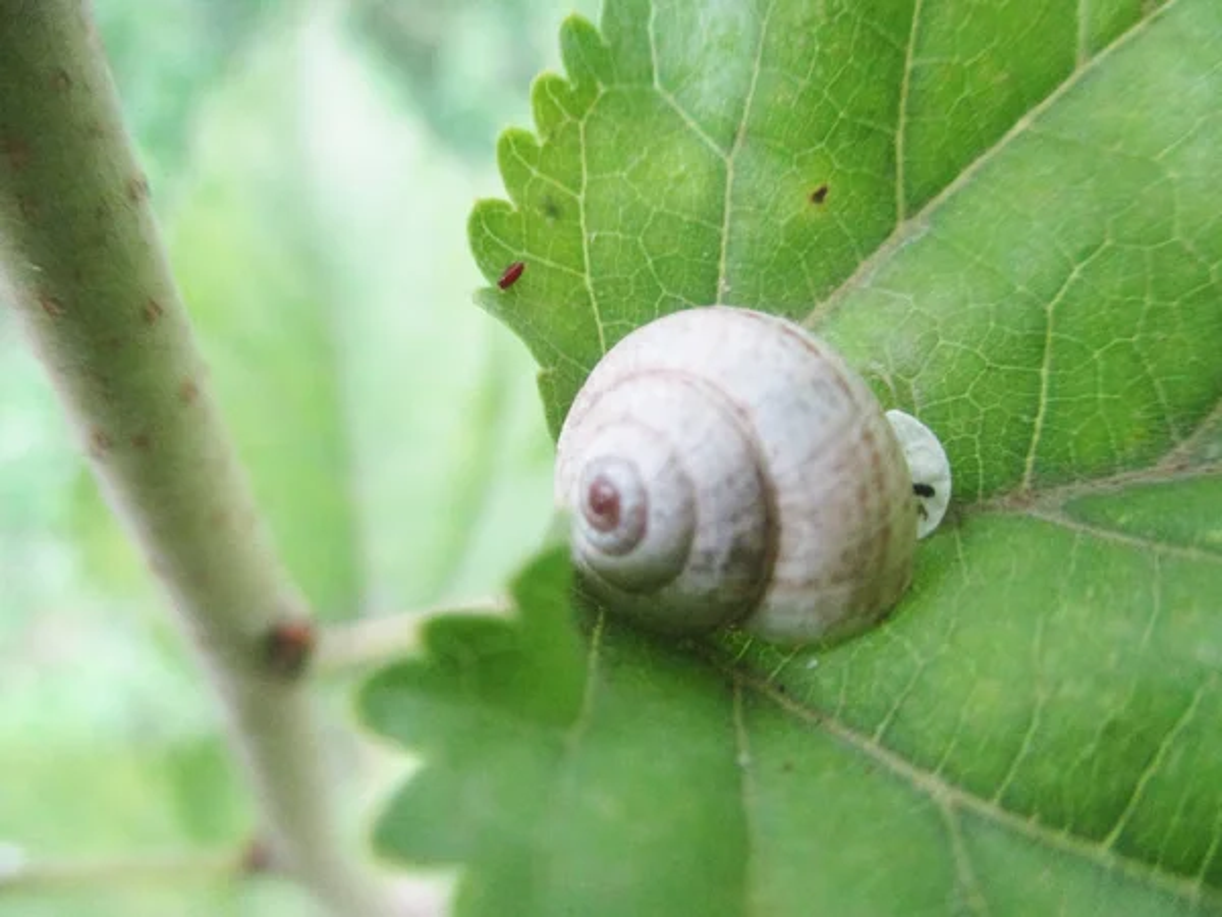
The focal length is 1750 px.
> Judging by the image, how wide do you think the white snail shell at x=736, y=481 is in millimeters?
14 mm
